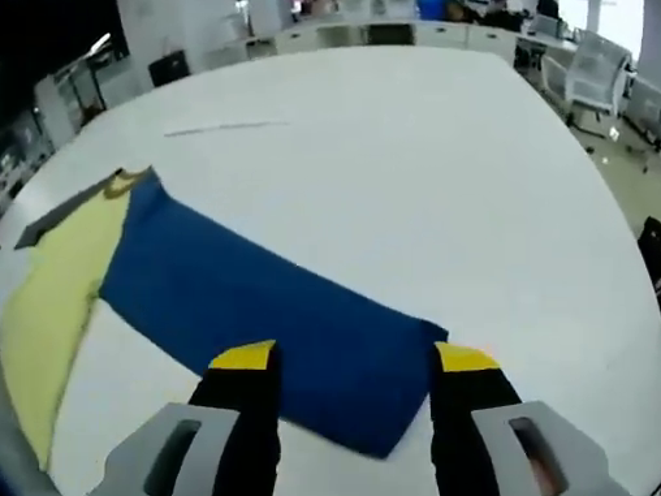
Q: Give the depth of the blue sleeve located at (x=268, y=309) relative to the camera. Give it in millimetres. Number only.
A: 182
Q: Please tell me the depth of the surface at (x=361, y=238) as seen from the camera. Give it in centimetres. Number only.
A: 21.0
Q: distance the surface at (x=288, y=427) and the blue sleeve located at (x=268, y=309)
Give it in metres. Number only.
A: 0.081
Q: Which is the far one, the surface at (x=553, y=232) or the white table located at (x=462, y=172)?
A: white table located at (x=462, y=172)
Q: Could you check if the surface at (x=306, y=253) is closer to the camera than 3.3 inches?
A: no
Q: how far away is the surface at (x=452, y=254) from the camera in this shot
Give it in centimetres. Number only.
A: 18.6
